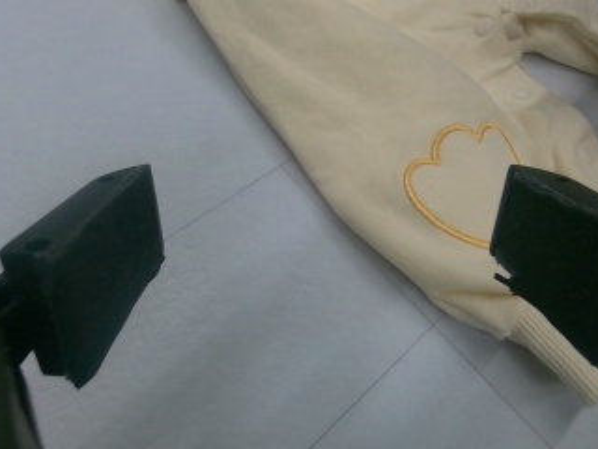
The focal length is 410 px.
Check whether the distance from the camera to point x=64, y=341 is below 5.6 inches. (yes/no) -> yes
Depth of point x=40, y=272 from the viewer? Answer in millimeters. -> 61 millimeters
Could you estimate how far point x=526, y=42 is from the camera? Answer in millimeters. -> 221 millimeters
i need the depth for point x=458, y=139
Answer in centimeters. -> 16.9 centimeters
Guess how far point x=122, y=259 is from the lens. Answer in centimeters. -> 8.1 centimeters
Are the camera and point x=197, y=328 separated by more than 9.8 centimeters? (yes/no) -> yes
